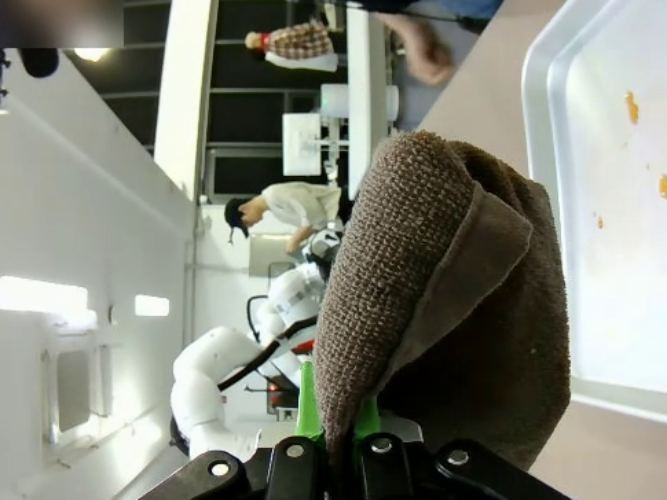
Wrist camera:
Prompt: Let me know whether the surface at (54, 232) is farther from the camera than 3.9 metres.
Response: No.

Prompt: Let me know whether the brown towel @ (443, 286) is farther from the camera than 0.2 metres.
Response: No.

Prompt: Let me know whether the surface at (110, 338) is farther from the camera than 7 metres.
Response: No.

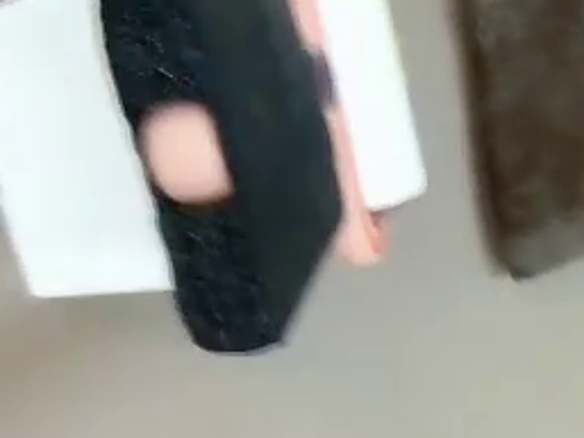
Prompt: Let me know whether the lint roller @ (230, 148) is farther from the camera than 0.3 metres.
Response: No.

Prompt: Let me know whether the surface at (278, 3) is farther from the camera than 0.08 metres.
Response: Yes.

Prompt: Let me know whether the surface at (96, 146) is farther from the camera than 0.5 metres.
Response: No.

